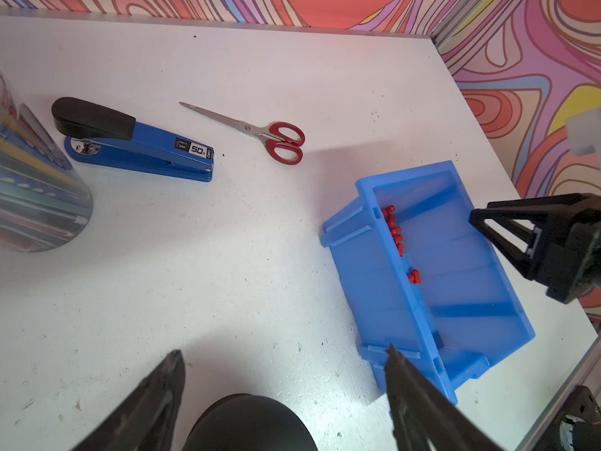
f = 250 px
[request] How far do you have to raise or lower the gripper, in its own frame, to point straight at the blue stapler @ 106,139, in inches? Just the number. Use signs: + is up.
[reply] 1.7
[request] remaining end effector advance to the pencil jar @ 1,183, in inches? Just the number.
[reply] 3.5
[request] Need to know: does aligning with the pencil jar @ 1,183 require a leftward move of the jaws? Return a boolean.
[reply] true
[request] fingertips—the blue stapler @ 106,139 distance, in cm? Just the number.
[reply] 26.7
